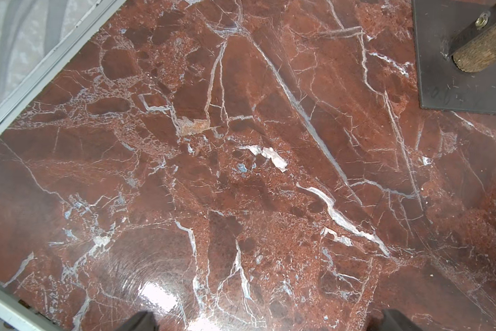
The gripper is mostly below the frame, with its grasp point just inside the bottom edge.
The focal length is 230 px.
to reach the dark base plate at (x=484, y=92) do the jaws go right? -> Yes.
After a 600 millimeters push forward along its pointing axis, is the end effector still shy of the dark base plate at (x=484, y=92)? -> No.
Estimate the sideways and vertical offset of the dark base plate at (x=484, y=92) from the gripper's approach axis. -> 280 millimeters right; 60 millimeters up.
